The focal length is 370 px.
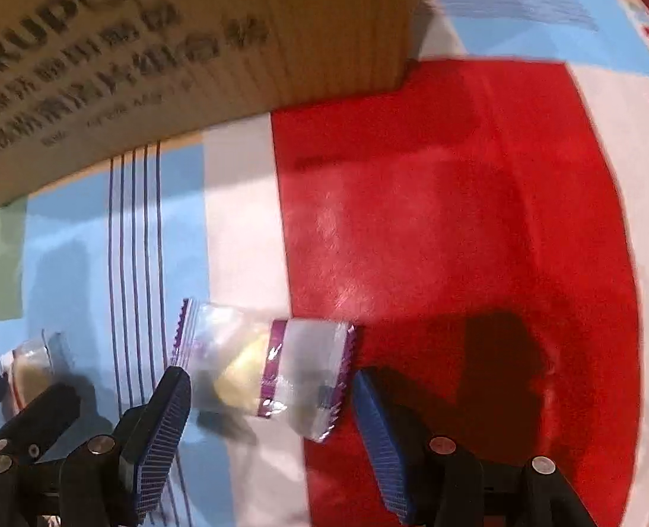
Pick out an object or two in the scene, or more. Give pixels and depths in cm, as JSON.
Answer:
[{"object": "purple-striped packet", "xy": [266, 371], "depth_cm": 11.8}]

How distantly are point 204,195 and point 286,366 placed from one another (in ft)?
0.246

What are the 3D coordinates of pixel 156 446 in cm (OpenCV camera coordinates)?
(-3.9, 4.5, 7.4)

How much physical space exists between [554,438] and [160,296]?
0.173 m

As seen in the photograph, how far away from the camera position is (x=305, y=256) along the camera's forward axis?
5.27 inches

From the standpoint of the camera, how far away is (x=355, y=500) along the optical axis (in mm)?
118

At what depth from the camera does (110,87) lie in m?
0.097

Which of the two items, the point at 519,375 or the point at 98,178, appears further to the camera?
the point at 98,178

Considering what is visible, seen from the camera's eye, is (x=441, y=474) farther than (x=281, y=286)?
No

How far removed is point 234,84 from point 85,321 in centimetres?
11.9

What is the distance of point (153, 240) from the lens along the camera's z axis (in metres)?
0.140

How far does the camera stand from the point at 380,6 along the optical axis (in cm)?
8.8

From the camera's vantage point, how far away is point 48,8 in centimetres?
5.5

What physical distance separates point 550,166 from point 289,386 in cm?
13.8

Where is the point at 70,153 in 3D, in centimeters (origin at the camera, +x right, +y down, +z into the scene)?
(-11.0, -5.1, 12.9)

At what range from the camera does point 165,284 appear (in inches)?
5.36

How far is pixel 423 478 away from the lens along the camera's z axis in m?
0.066

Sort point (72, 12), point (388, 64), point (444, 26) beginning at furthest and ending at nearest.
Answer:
1. point (444, 26)
2. point (388, 64)
3. point (72, 12)
